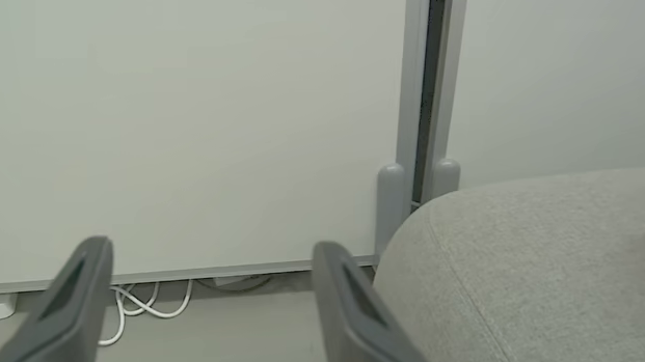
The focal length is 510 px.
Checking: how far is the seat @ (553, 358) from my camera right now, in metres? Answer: Depth: 0.302 m.
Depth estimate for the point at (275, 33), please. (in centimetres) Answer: That's 70.2 cm.
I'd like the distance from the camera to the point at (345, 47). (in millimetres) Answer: It's about 725 mm away.
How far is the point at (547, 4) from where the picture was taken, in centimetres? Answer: It's about 74.7 cm away.
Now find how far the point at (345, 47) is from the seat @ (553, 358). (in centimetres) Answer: ~51.6 cm
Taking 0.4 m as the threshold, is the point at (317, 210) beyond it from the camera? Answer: Yes.
